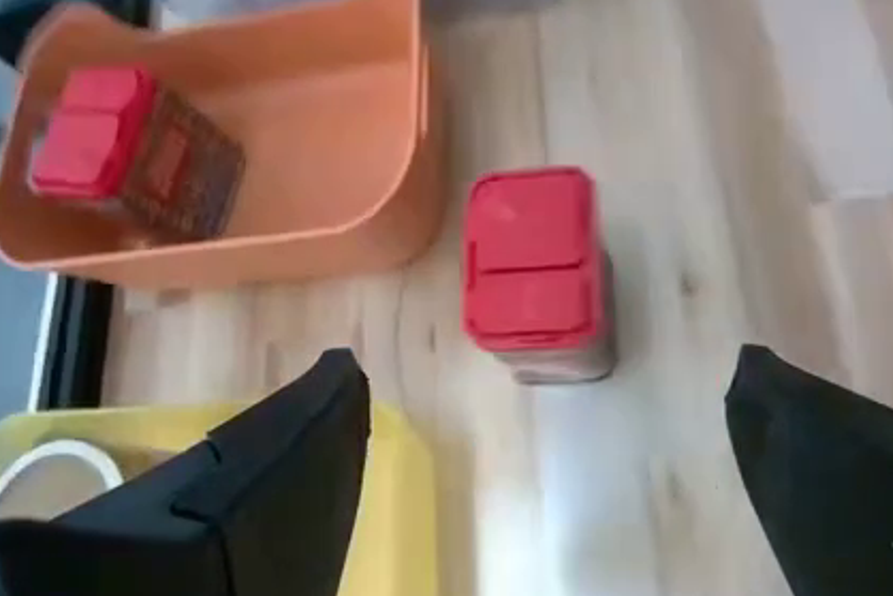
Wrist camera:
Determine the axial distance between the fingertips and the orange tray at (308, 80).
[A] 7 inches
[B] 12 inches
[B] 12 inches
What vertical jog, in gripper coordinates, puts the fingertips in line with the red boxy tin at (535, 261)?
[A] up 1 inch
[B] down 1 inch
[B] down 1 inch
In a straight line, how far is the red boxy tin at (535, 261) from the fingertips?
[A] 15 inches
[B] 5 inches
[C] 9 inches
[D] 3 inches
[B] 5 inches
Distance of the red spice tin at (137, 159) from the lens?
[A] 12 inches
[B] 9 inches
[A] 12 inches
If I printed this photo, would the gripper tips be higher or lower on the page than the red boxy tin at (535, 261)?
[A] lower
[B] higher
[A] lower
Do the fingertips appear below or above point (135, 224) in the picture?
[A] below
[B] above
[A] below
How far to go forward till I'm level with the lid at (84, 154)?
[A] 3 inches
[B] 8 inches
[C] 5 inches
[B] 8 inches
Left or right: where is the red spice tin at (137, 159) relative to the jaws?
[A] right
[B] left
[B] left
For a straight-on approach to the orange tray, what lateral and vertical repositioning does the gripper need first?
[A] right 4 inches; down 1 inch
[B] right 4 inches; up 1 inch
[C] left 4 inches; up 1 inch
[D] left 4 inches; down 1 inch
[C] left 4 inches; up 1 inch
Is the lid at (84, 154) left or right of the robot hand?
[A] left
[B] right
[A] left
